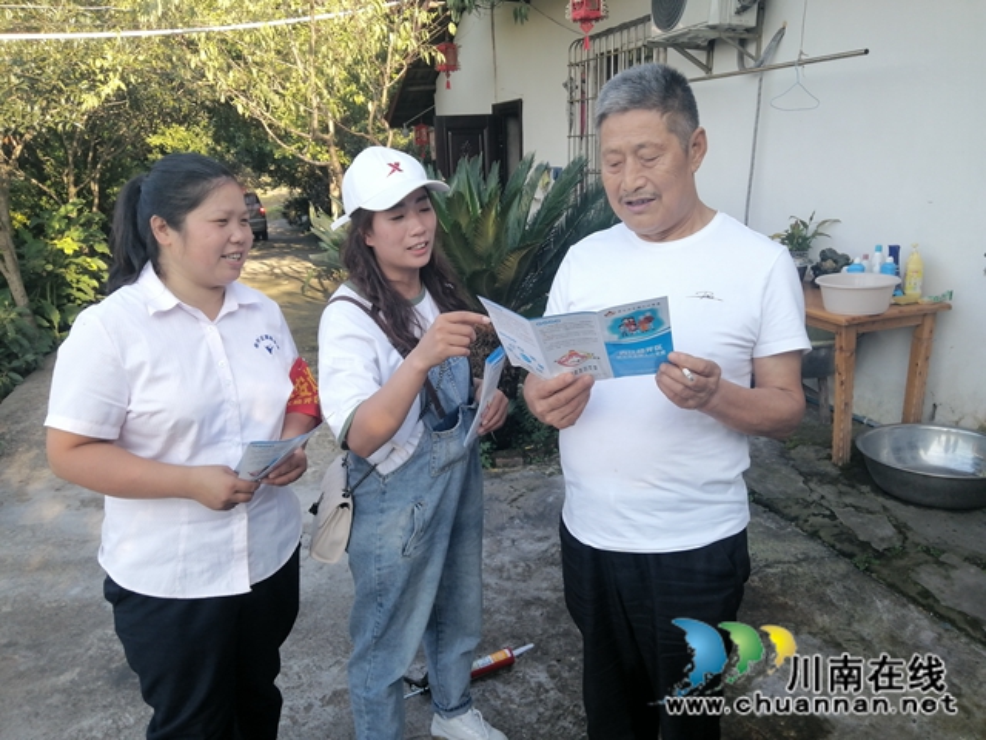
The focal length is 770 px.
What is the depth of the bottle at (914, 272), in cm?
388.4
